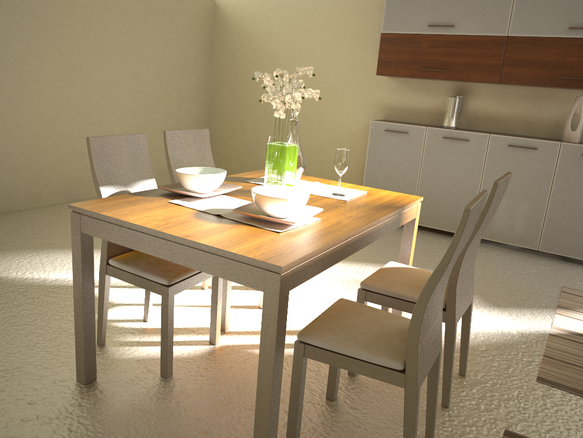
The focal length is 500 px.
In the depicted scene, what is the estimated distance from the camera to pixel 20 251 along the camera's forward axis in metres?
3.63

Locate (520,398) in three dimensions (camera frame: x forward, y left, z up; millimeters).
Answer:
(2331, -1058, -829)

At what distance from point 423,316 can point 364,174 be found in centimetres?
414

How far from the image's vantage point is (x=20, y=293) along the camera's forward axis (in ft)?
9.76

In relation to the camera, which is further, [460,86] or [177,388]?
[460,86]

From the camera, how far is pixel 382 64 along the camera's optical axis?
494 centimetres

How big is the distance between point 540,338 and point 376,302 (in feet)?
4.27

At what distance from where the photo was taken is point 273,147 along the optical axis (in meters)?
2.35

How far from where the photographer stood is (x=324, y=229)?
1.93 m

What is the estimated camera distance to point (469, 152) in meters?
4.67

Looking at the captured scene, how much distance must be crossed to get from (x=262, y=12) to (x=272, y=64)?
61cm

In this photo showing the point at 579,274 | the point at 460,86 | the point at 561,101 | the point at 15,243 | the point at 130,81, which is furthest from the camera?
the point at 130,81

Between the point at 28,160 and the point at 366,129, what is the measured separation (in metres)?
3.37

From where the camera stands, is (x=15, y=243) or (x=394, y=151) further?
(x=394, y=151)

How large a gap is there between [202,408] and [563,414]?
1585mm

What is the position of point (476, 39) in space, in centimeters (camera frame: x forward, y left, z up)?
(446, -163, 159)

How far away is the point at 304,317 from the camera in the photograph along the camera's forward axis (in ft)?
9.73

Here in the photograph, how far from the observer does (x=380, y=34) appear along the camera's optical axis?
5.24 meters

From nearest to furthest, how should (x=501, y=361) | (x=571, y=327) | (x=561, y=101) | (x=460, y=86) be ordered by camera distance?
1. (x=501, y=361)
2. (x=571, y=327)
3. (x=561, y=101)
4. (x=460, y=86)

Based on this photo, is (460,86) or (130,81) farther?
(130,81)

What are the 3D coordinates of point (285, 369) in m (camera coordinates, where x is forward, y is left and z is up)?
(2.42, 0.03, -0.72)

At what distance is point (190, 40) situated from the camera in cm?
599

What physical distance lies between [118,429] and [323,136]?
4373 mm
